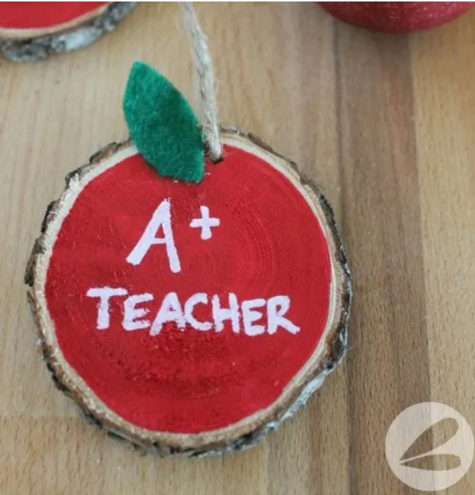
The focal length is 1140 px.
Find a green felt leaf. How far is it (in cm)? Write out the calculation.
Pixel: (163, 124)
Opposite edges: (133, 65), (193, 181)
Size in pixels = √((193 - 133)² + (181 - 65)²) = 131 px
Physical size ≈ 3.1 cm
Distance from the camera = focal length · physical size / size in pixels = 1140 · 3.1 / 131 = 27.0 cm
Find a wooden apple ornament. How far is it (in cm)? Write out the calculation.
Pixel: (190, 288)
Opposite edges: (136, 67), (229, 449)
Size in pixels = √((229 - 136)² + (449 - 67)²) = 393 px
Physical size ≈ 9.1 cm
Distance from the camera = focal length · physical size / size in pixels = 1140 · 9.1 / 393 = 26.4 cm
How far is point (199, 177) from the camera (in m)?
0.271
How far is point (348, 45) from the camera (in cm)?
32.2
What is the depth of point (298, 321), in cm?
26.2
